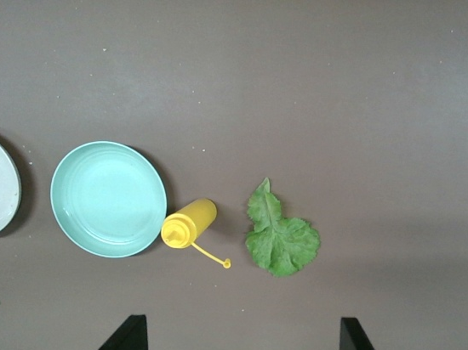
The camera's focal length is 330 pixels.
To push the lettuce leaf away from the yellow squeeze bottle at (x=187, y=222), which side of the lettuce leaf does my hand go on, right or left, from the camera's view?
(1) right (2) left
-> 2
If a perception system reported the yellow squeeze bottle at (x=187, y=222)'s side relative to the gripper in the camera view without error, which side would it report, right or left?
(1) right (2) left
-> 2
